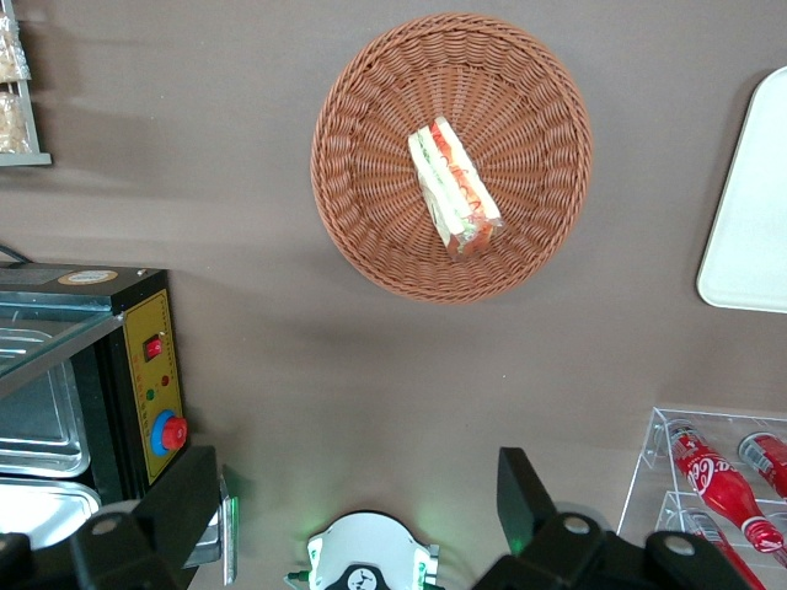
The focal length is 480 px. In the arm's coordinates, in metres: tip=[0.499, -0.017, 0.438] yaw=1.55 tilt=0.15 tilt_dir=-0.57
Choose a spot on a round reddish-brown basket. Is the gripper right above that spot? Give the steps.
Round reddish-brown basket: pixel (369, 221)
Where the gripper would land: (412, 241)
Gap right in the picture ≈ -0.052 m
Gap up in the picture ≈ 0.024 m
Picture right, in the arm's axes = (cos(yaw), sin(yaw)) = (cos(1.55), sin(1.55)) = (0.021, 1.000)
Picture up, in the arm's axes = (-sin(yaw), cos(yaw)) = (-1.000, 0.021)
Move = gap right × picture right + gap up × picture up = -0.052 × (0.021, 1.000) + 0.024 × (-1.000, 0.021) = (-0.025, -0.051) m
New position = tip + move = (0.499, -0.017) + (-0.025, -0.051) = (0.474, -0.068) m
Distance to move = √((-0.025)² + (-0.051)²) = 0.057 m
Lined up (within 0.02 m)? 0.057 ≥ 0.02, so no
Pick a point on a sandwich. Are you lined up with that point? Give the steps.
Sandwich: pixel (451, 184)
Where the gripper would land: (412, 241)
Gap right in the picture ≈ 0.042 m
Gap up in the picture ≈ 0.071 m
Picture right, in the arm's axes = (cos(yaw), sin(yaw)) = (cos(1.55), sin(1.55)) = (0.021, 1.000)
Picture up, in the arm's axes = (-sin(yaw), cos(yaw)) = (-1.000, 0.021)
Move = gap right × picture right + gap up × picture up = 0.042 × (0.021, 1.000) + 0.071 × (-1.000, 0.021) = (-0.070, 0.043) m
New position = tip + move = (0.499, -0.017) + (-0.070, 0.043) = (0.429, 0.026) m
Distance to move = √((-0.070)² + 0.043²) = 0.082 m
Lined up (within 0.02 m)? 0.082 ≥ 0.02, so no
